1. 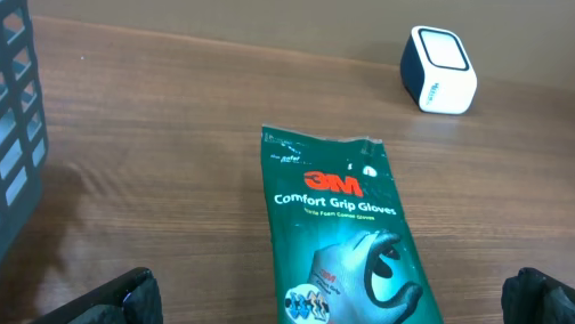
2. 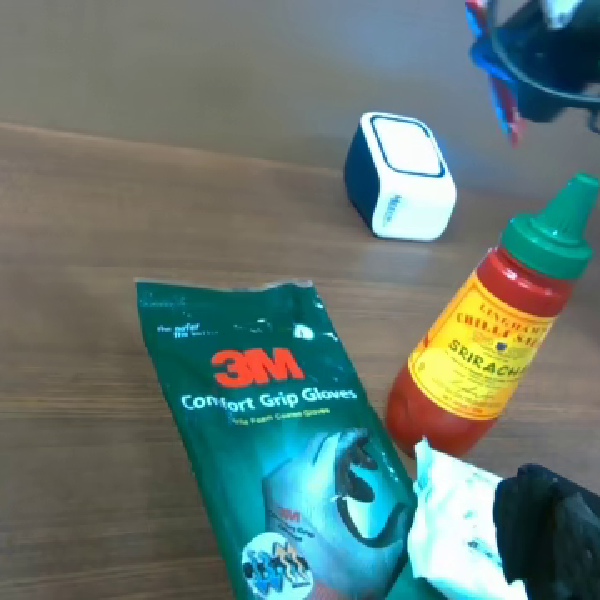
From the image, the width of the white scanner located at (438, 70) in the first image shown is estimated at 11.1 centimetres.
